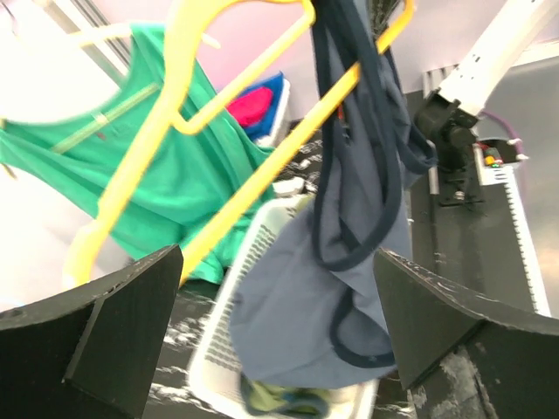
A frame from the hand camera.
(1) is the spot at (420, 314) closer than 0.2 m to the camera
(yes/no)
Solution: Yes.
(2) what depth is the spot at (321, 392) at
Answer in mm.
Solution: Its depth is about 427 mm.
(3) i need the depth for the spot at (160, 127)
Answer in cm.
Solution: Its depth is about 21.5 cm.
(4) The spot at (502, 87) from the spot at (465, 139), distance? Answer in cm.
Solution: I get 27.5 cm.
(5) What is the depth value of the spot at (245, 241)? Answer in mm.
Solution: Roughly 606 mm.
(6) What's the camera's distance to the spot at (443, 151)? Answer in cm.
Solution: Looks like 58.4 cm.
